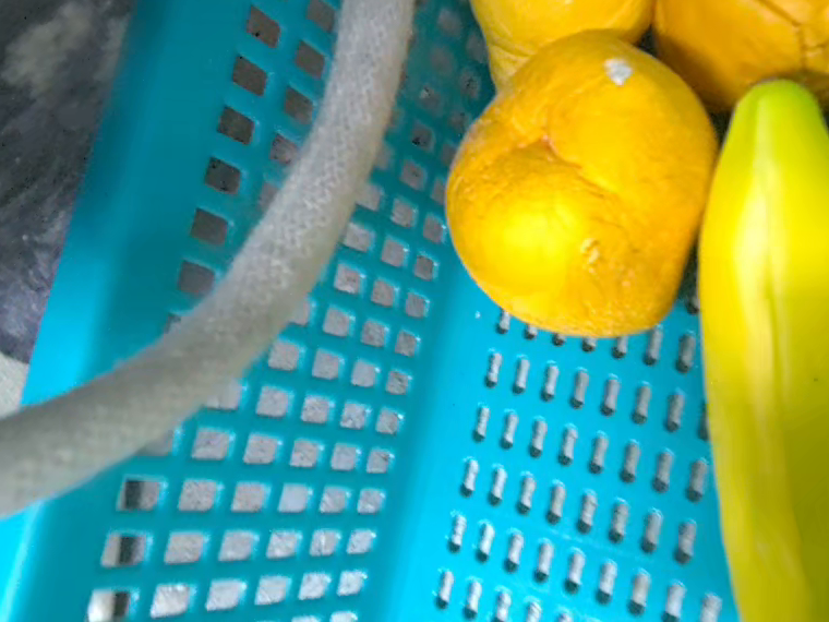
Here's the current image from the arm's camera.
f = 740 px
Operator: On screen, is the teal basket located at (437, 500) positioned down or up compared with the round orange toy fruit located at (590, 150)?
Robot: down
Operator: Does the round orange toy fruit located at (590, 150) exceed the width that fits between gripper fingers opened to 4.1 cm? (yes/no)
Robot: Yes
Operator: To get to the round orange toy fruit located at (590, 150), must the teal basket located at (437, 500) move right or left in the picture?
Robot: right
